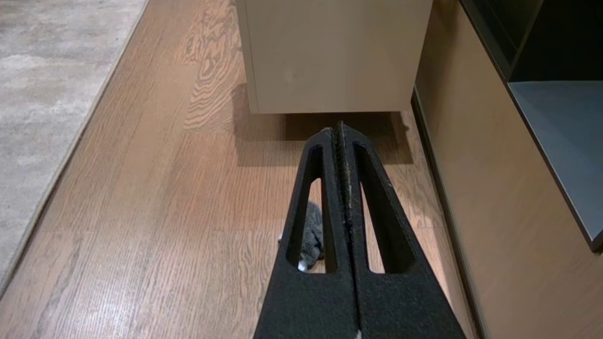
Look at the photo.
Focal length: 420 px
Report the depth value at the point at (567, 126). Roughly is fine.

roughly 0.56 meters

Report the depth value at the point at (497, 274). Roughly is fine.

roughly 0.67 meters

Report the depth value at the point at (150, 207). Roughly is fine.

roughly 0.95 meters

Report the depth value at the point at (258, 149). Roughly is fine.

roughly 1.06 meters

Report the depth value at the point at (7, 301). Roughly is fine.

roughly 0.81 meters

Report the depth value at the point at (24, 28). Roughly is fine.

roughly 1.45 meters

